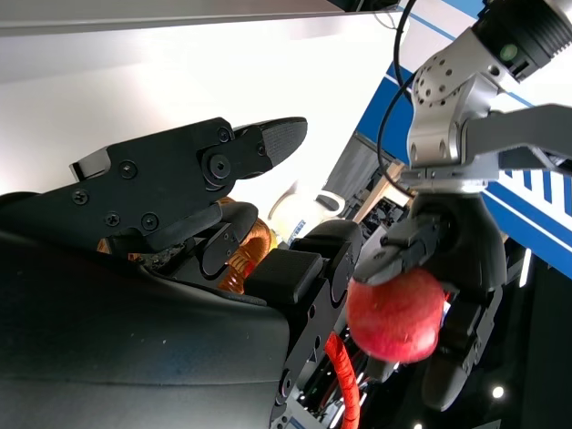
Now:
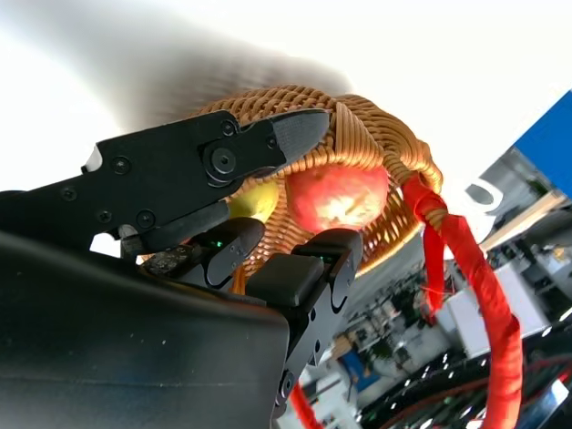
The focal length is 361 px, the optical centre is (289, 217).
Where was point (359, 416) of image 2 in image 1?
[301, 396]
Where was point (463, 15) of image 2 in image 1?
[262, 83]
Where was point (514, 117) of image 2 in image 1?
[340, 123]
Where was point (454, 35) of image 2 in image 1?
[262, 97]
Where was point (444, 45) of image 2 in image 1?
[256, 106]
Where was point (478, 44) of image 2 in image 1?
[285, 94]
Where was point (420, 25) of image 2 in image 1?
[228, 104]
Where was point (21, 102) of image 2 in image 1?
out of view
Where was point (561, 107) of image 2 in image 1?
[380, 91]
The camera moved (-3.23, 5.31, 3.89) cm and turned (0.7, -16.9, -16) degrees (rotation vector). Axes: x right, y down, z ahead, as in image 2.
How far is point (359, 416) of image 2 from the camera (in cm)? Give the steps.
In image 1: (301, 396)
Lens distortion: small
With the camera's turn undone = (301, 396) rotated by (-0.7, 16.9, 16) degrees = (357, 419)
Parallax in y = 419 - 416 = 3 px, too small to triangulate
Depth ≈ 461.9 cm
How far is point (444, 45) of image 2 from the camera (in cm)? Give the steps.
In image 1: (256, 106)
Lens distortion: small
With the camera's turn undone = (256, 106) rotated by (-0.7, 16.9, 16) degrees = (395, 118)
Parallax in y = 118 - 45 = 73 px
Pixels from centre = 118 - 217 = -99 px
Depth = (focal length · move down - pixels from centre · move ahead) / parallax = (361 · 5.31 - (-99) · 3.89) / 73 = (1916.91 - (-385.11)) / 73 = 2302.02 / 73 = 31.5 cm
